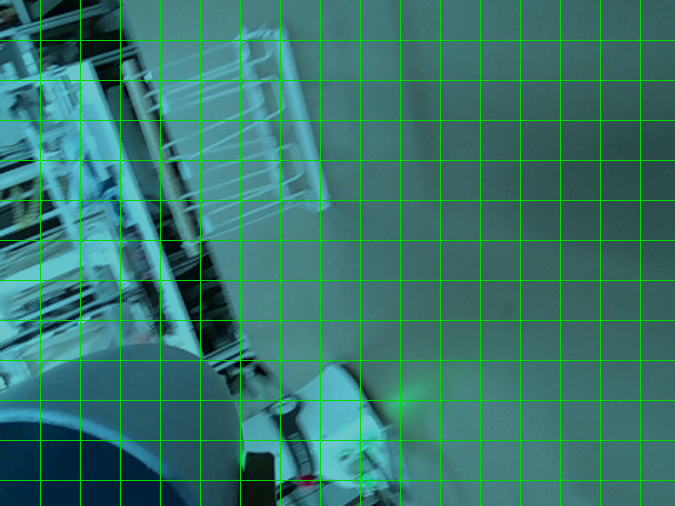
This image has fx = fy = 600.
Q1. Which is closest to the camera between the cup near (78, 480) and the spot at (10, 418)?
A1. The spot at (10, 418)

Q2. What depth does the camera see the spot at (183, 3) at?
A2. 40.1 in

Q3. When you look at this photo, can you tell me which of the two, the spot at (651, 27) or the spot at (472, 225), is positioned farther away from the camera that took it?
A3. The spot at (472, 225)

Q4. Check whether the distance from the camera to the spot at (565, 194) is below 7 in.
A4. No

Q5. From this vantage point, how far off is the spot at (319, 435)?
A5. 39.0 in

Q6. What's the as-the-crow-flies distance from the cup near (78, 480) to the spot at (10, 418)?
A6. 3.3 in

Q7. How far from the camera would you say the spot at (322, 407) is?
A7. 40.1 in

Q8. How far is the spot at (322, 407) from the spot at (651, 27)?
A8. 31.5 in

